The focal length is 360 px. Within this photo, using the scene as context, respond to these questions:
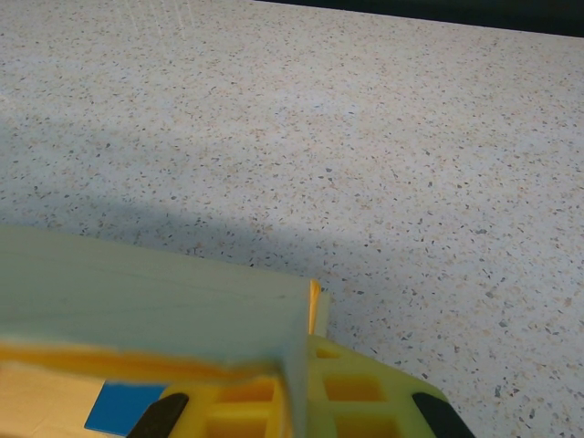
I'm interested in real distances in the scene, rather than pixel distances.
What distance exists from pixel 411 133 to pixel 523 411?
198mm

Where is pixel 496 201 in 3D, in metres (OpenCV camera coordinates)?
(0.139, -0.015, 0.243)

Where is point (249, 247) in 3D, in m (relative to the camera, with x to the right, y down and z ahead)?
(-0.027, 0.015, 0.221)

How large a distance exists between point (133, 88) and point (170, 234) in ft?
0.552

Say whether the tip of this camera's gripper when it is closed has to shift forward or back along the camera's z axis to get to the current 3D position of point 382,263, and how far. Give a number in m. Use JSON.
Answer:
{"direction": "forward", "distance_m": 0.122}

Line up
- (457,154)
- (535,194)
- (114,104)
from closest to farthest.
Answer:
(535,194) < (457,154) < (114,104)

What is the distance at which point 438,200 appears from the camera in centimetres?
24.3

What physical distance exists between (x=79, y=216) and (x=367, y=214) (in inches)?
7.46

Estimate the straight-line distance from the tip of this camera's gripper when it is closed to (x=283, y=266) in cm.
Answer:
12.1

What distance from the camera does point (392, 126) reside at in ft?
0.946

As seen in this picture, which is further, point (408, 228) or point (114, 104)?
point (114, 104)

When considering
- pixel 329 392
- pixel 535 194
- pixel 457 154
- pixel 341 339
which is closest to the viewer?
pixel 329 392

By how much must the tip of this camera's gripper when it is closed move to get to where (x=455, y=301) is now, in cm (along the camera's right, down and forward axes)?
(9.0, 1.0, 10.8)

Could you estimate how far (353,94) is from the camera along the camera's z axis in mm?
313

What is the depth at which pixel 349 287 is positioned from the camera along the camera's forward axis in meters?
0.205

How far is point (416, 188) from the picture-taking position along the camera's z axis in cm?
24.9

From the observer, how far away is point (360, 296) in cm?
20.2

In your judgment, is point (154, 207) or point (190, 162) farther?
point (190, 162)

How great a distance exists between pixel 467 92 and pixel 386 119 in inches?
3.45

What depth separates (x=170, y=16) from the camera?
397mm

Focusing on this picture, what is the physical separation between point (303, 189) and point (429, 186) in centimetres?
8.9

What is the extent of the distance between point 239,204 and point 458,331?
15.2 cm

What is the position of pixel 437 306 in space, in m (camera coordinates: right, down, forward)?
(0.081, 0.047, 0.199)

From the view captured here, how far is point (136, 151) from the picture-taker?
0.887 ft

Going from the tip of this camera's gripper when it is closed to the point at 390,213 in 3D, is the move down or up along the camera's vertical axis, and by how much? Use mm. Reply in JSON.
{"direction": "up", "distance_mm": 40}

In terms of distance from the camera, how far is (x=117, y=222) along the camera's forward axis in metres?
0.231

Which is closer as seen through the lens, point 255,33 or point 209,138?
point 209,138
